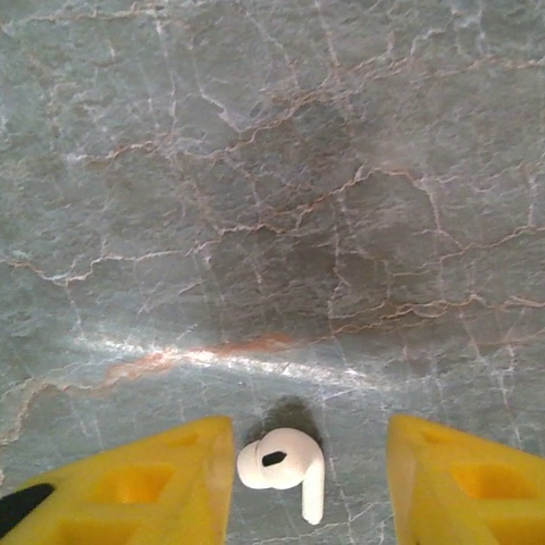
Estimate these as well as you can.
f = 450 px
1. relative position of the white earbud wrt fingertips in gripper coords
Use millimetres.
It's 6 millimeters to the left, 22 millimeters down and 13 millimeters forward.
